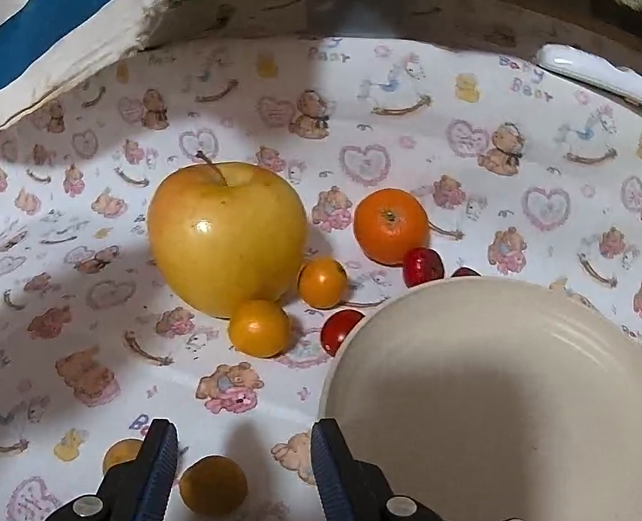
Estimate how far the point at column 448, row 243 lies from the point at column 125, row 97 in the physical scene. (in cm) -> 28.3
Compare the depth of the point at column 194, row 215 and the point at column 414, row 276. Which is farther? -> point at column 414, row 276
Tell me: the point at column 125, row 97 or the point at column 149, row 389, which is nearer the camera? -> point at column 149, row 389
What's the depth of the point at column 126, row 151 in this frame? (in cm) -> 32.8
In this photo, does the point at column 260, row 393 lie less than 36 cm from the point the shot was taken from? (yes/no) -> Yes.
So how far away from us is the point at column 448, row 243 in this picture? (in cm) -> 28.0
